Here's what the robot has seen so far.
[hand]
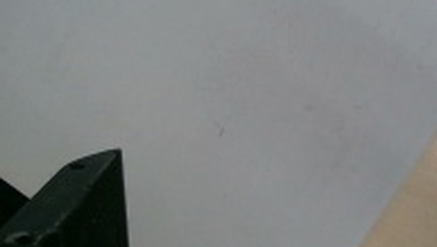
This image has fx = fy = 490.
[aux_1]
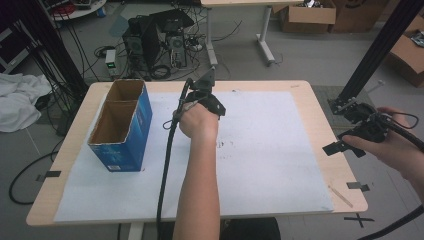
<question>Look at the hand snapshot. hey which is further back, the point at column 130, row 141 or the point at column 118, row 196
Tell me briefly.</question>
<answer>the point at column 130, row 141</answer>
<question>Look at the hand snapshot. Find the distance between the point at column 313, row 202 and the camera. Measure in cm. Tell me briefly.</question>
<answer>Somewhere near 28.3 centimeters.</answer>
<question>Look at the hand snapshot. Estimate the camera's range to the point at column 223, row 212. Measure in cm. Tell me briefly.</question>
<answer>I'd say 29.1 centimeters.</answer>
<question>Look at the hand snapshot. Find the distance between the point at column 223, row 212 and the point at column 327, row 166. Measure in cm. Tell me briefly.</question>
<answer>About 6.7 centimeters.</answer>
